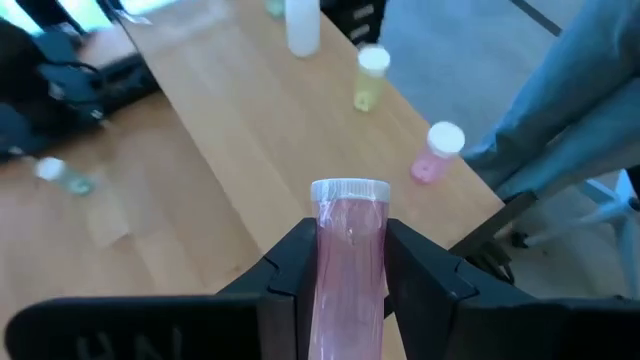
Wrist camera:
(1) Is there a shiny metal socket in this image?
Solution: no
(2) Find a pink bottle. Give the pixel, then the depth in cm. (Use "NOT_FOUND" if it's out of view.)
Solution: <349, 261>, 10.5 centimeters
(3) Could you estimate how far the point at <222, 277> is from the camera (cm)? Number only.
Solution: 39.2
